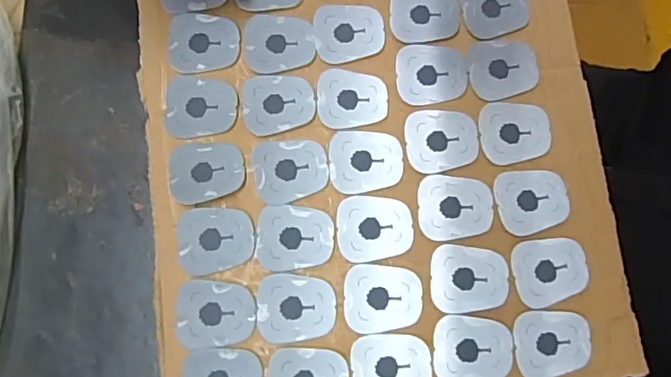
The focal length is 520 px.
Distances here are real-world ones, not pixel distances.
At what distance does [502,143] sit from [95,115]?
0.22 meters

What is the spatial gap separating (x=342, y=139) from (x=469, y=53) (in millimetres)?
88

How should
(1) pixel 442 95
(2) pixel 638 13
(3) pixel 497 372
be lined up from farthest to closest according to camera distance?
1. (2) pixel 638 13
2. (1) pixel 442 95
3. (3) pixel 497 372

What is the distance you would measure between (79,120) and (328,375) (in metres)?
0.19

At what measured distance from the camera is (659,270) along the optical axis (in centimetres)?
36.1

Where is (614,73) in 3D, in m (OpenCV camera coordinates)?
(0.273, -0.112, 0.513)

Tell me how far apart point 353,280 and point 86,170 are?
6.09 inches

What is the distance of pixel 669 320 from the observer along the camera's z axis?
1.201ft

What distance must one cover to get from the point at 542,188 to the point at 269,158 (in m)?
0.15

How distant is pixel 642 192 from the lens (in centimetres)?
36.4

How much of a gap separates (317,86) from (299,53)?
21 mm

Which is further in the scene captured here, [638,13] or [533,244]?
[638,13]

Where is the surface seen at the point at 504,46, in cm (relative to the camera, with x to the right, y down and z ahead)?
(9.5, -8.0, 29.4)

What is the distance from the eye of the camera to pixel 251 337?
26.0 centimetres

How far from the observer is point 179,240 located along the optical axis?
0.27 metres

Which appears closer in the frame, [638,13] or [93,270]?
[93,270]

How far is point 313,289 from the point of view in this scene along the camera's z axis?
26.3cm

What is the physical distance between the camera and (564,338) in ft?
0.86

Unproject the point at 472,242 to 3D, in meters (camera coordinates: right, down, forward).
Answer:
(0.071, 0.028, 0.271)

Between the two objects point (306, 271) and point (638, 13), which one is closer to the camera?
point (306, 271)

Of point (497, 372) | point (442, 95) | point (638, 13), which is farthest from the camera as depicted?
point (638, 13)

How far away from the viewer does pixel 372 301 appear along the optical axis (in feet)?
0.86

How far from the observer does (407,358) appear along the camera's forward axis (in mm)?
259
